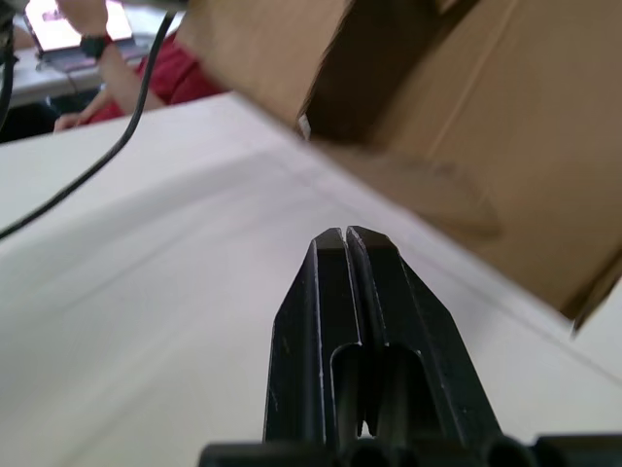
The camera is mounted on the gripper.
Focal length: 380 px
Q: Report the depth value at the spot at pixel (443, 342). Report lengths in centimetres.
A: 6.1 centimetres
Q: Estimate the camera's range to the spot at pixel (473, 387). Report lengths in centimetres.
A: 5.9 centimetres
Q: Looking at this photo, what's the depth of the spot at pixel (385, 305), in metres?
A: 0.064 metres
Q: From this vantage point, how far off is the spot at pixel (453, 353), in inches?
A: 2.4 inches
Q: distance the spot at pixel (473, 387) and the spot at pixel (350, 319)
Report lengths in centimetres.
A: 2.1 centimetres
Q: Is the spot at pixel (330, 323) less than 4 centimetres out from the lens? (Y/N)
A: N
